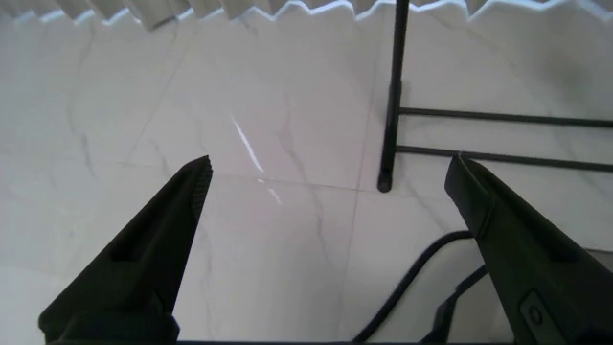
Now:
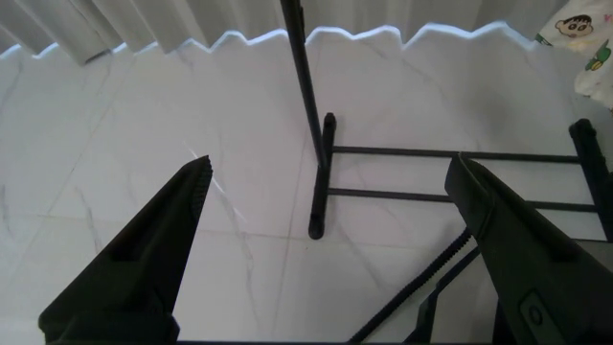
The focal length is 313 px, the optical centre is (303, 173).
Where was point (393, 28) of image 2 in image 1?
[458, 0]
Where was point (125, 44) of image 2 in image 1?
[192, 11]
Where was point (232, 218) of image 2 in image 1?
[301, 170]
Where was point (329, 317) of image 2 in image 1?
[398, 263]
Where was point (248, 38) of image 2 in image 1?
[311, 8]
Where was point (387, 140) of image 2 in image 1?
[453, 104]
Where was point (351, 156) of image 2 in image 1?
[417, 118]
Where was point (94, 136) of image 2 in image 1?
[164, 94]
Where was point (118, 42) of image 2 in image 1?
[183, 9]
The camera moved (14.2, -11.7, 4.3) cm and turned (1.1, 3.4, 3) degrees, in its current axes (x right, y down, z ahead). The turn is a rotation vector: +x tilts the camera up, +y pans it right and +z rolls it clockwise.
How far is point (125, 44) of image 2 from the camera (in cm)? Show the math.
In image 1: (192, 11)
Lens distortion: small
With the camera's turn undone = (192, 11) rotated by (-1.1, -3.4, -3) degrees = (163, 21)
Disparity in x = 163 - 125 = 38 px
Pixels from centre = 163 - 303 = -140 px
Depth = (focal length · move right - pixels from centre · move ahead) / disparity = (313 · 14.2 - (-140) · 4.3) / 38 = (4444.6 - (-602)) / 38 = 5046.6 / 38 = 132.8 cm
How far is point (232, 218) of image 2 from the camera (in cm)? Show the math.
In image 1: (301, 170)
Lens distortion: small
With the camera's turn undone = (301, 170) rotated by (-1.1, -3.4, -3) degrees = (282, 177)
Disparity in x = 282 - 232 = 50 px
Pixels from centre = 282 - 303 = -21 px
Depth = (focal length · move right - pixels from centre · move ahead) / disparity = (313 · 14.2 - (-21) · 4.3) / 50 = (4444.6 - (-90.3)) / 50 = 4534.9 / 50 = 90.7 cm
